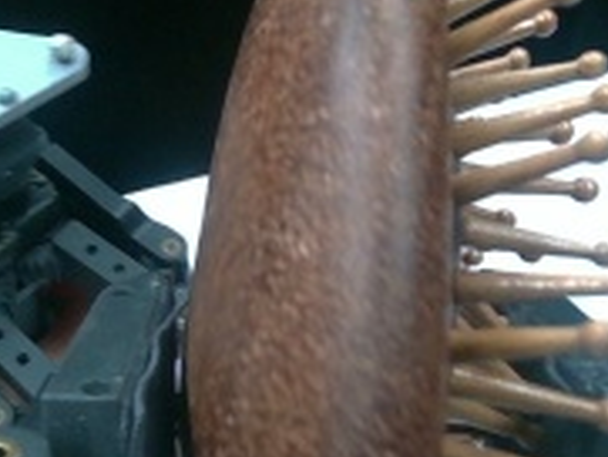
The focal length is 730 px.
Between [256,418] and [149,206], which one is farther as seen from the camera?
[149,206]

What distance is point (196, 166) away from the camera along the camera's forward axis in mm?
1112

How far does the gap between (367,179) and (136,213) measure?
0.513 ft

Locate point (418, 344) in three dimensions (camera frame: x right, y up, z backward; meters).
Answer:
(0.009, -0.010, -0.061)

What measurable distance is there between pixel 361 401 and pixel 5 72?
0.141 meters

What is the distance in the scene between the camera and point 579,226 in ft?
1.347

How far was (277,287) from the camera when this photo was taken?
6.3 cm

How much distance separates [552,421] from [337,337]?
32 millimetres

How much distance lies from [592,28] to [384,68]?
1.296 m

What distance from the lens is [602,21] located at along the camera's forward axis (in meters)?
1.238

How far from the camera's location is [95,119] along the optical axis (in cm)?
102.8

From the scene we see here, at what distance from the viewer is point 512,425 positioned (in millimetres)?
81

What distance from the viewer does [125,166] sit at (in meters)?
1.084

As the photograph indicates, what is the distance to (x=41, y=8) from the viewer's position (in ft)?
3.065

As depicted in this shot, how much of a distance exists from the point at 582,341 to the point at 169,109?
1017 mm

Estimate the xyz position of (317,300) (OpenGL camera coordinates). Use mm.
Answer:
(1, -6, -62)

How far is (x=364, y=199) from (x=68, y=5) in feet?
3.195

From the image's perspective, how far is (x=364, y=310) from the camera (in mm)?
60

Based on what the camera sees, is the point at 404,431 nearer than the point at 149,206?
Yes

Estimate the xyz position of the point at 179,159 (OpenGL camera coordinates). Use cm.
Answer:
(-18.8, 10.2, -110.0)
